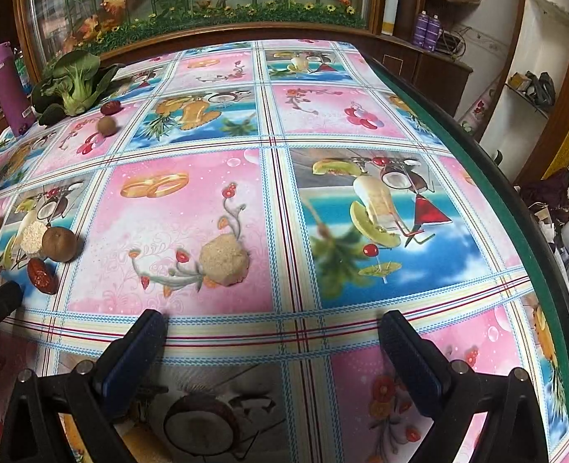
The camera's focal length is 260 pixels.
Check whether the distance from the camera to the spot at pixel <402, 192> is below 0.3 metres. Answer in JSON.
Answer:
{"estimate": true}
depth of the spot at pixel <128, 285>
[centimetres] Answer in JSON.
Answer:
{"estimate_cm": 11.6}
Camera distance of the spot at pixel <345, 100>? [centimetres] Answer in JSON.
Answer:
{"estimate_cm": 25.9}
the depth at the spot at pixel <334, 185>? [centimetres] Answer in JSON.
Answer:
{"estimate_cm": 16.7}
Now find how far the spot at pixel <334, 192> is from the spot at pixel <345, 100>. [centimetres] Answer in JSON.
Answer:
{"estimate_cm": 16.2}
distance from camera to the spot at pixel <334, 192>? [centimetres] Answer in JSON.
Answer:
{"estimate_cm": 16.3}
